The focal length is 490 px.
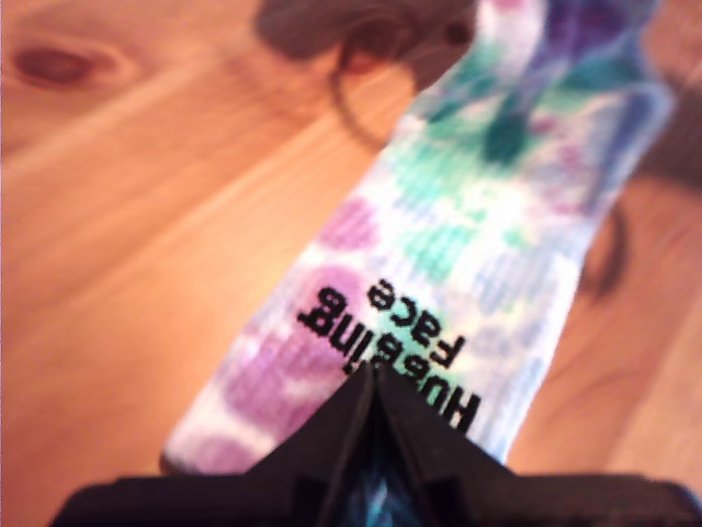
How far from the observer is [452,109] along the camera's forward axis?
0.18m

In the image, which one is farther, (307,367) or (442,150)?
(442,150)

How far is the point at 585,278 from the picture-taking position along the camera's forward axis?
171 mm

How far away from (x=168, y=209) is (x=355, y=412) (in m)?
0.09

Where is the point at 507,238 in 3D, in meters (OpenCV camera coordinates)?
(0.047, -0.011, 0.161)

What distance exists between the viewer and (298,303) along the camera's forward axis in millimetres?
138

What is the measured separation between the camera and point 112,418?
0.398ft

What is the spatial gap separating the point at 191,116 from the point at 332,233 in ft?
0.20

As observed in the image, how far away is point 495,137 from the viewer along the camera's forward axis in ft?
0.59

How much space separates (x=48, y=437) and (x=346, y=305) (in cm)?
7.8

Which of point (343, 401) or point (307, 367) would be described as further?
point (307, 367)

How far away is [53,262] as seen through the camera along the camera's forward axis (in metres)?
0.13

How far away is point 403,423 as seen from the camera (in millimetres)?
96

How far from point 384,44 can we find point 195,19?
0.232 feet

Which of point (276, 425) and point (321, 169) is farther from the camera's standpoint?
point (321, 169)

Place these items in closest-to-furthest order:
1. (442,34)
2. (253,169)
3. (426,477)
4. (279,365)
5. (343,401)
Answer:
(426,477) → (343,401) → (279,365) → (253,169) → (442,34)

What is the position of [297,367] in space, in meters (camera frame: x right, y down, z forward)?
(-0.017, 0.025, 0.130)

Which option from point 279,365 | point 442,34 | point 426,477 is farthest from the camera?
point 442,34

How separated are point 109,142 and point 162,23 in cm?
5.4

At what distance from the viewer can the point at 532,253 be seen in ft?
0.53

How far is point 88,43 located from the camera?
0.17 meters

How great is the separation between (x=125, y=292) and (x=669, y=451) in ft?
0.54

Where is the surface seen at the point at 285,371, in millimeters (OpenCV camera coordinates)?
(-20, 26, 129)
